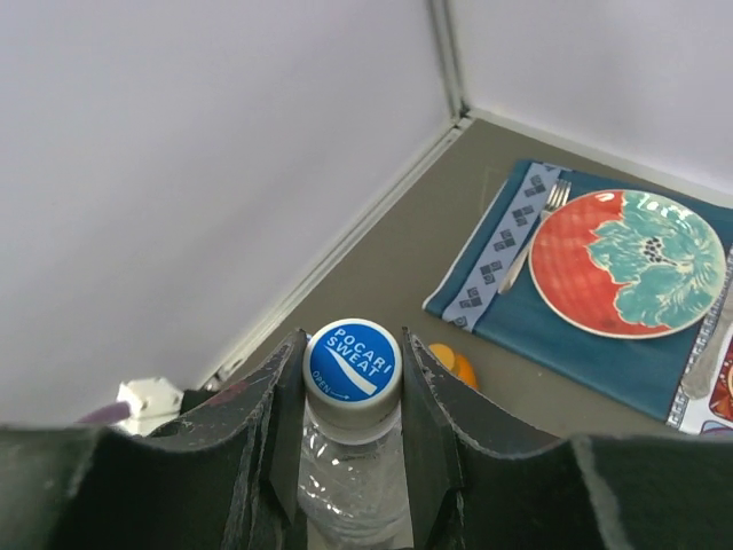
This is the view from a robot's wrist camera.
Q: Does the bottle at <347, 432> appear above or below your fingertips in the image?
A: Below
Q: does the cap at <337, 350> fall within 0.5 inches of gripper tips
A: No
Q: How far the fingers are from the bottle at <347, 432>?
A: Approximately 4.0 centimetres
